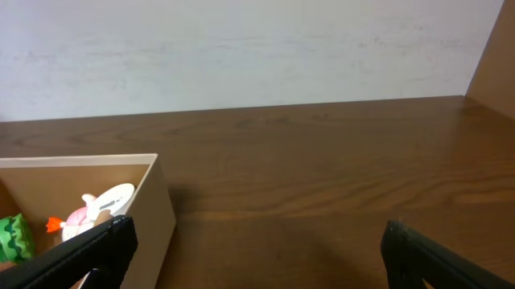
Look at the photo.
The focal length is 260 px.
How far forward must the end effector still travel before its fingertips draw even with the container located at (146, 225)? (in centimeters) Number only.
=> 11.0
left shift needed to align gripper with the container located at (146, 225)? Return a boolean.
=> True
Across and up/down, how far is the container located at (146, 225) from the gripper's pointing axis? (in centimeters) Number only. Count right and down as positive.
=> (-9.8, 9.4)
